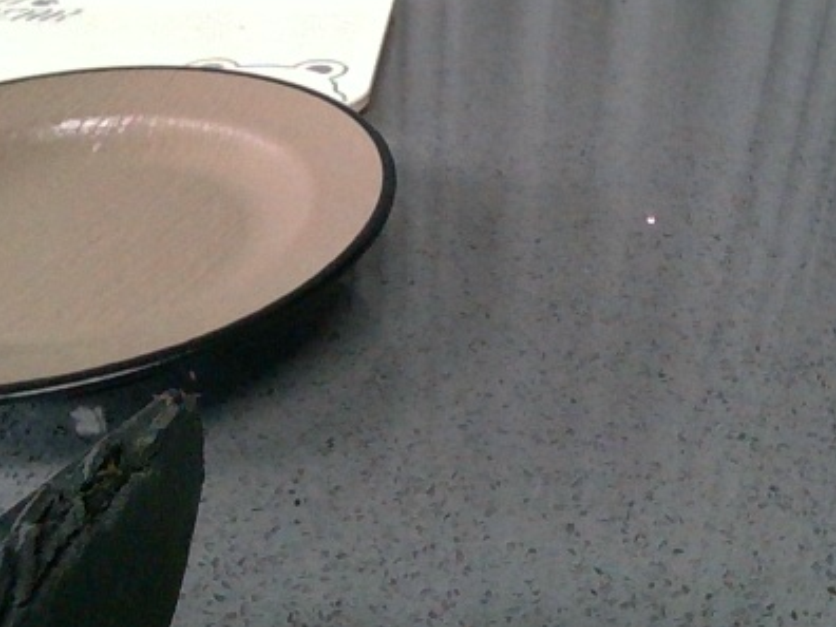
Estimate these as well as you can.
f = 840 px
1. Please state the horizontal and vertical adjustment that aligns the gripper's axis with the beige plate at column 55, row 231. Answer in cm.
left by 16.1 cm / down by 9.0 cm
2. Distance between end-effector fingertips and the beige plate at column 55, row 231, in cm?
27.2 cm
